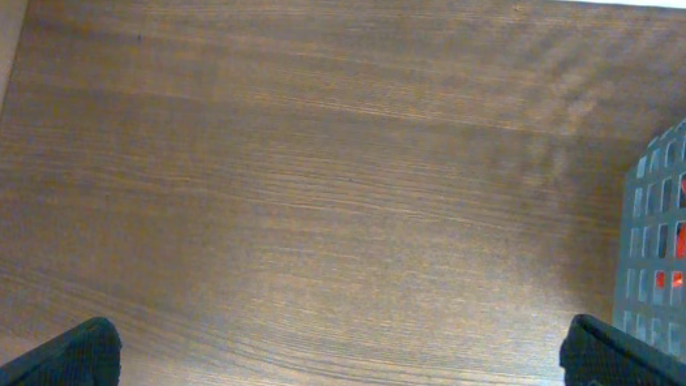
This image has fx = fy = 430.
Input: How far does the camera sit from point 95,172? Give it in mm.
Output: approx. 473 millimetres
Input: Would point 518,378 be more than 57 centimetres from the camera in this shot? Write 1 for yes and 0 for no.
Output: 0
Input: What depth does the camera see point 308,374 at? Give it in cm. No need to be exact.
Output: approx. 42 centimetres
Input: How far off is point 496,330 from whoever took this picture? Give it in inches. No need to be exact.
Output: approx. 16 inches
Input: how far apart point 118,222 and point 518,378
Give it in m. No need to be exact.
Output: approx. 0.44 metres
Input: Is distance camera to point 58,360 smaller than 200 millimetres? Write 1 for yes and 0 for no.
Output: 1
